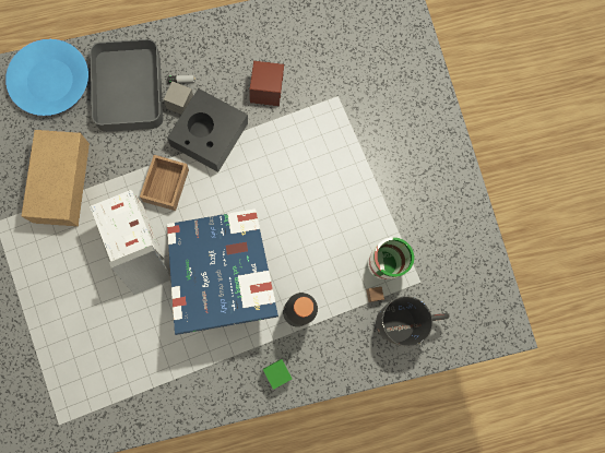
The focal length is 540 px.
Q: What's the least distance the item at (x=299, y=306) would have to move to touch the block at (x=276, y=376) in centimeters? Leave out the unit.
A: 6
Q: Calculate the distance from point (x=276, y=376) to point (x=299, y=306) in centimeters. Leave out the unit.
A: 15
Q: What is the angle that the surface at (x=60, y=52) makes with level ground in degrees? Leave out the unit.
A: 24
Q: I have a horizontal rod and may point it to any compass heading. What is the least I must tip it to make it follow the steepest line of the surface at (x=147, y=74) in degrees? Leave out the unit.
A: 0
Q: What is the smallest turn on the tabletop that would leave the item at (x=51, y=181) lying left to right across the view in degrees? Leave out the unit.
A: 87
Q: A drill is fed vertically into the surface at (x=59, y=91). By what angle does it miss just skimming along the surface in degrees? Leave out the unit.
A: 89
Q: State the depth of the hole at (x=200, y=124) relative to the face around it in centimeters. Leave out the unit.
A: 4
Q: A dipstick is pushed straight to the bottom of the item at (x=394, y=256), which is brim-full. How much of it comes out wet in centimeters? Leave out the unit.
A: 8
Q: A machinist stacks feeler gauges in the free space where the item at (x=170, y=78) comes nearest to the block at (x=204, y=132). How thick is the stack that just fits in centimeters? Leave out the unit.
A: 3
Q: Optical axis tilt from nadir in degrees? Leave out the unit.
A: 14
